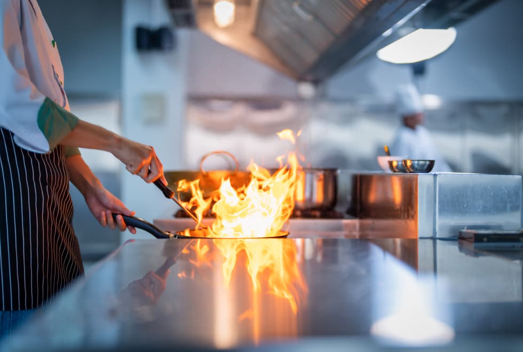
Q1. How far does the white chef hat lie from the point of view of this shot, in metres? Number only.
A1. 4.67

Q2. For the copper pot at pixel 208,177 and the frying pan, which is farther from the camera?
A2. copper pot

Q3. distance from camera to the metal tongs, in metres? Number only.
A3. 2.15

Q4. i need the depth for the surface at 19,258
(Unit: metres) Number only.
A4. 1.96

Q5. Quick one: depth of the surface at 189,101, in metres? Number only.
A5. 5.44

